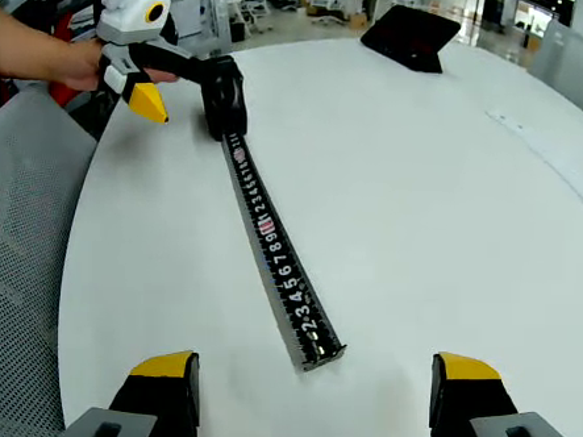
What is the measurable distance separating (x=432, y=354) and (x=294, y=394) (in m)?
0.08

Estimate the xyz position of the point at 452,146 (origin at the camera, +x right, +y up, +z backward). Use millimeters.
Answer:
(172, 78, -258)

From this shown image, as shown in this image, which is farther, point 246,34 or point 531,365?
point 246,34

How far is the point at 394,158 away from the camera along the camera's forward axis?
249 mm

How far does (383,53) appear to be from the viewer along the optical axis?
0.49 m

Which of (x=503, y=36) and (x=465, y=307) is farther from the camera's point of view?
(x=503, y=36)

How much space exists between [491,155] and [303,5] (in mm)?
5279

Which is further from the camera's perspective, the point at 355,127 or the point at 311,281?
the point at 355,127

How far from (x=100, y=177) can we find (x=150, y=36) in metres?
0.18

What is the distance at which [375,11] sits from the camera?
3240 mm

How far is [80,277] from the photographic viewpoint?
18.5 centimetres

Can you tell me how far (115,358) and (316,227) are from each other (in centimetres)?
17.6

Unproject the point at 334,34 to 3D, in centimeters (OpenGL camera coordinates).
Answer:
(51.3, 239.2, -302.9)

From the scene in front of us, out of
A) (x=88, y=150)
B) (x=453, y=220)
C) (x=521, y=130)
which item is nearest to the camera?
(x=453, y=220)

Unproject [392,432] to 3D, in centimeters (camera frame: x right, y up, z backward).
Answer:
(5.2, -11.7, -11.1)

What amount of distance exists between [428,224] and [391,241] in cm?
3.7

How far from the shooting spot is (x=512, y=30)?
296.8cm

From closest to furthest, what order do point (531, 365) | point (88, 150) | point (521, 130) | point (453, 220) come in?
point (531, 365) → point (453, 220) → point (521, 130) → point (88, 150)

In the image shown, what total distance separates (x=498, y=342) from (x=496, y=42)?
17.385 ft

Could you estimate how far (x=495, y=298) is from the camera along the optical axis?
5.98 inches

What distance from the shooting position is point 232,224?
21.4cm

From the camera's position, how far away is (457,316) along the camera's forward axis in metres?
0.15

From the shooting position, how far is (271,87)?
38.7cm
